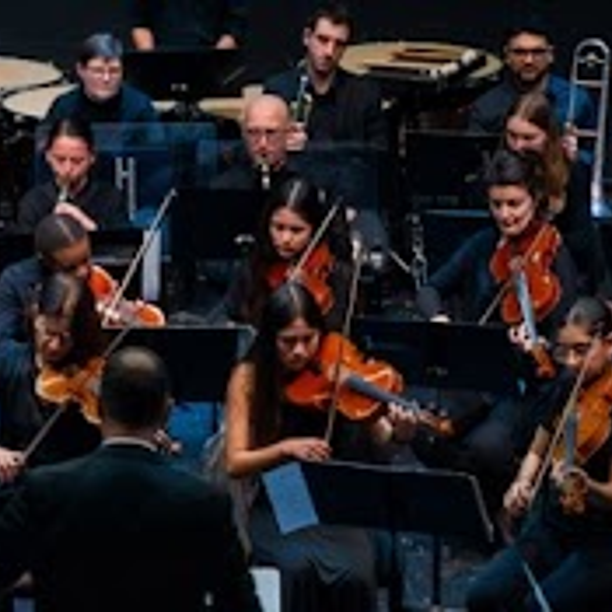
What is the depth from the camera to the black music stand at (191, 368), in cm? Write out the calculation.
Edges: (117, 338), (248, 338)
True size across the view ≈ 28.8 cm
Size in pixels = 248 - 117 = 131 px
Focal length ≈ 4640 px
Depth = focal length · true size / size in pixels = 4640 · 28.8 / 131 = 1020.1 cm
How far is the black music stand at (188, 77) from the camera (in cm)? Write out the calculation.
Edges: (125, 71), (240, 67)
True size across the view ≈ 34.5 cm
Size in pixels = √((240 - 125)² + (71 - 67)²) = 115 px
Depth = focal length · true size / size in pixels = 4640 · 34.5 / 115 = 1392.0 cm
